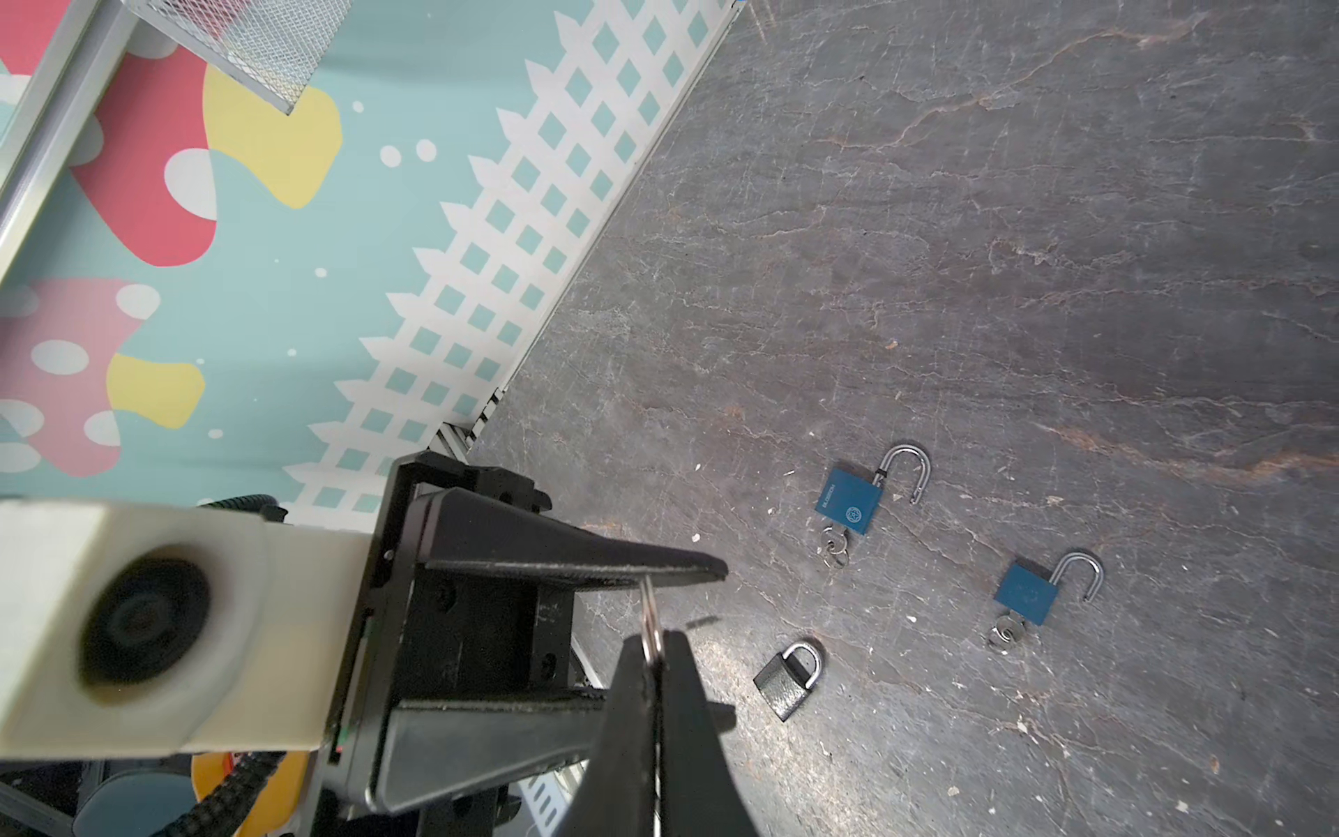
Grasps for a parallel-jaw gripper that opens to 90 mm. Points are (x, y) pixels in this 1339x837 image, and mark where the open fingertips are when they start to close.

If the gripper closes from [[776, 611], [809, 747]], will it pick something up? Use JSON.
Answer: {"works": false, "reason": "slips"}

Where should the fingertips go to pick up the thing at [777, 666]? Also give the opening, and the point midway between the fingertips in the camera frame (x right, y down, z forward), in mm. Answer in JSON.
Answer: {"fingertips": [[769, 642], [819, 710]], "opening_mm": 52, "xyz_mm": [98, 187, 342]}

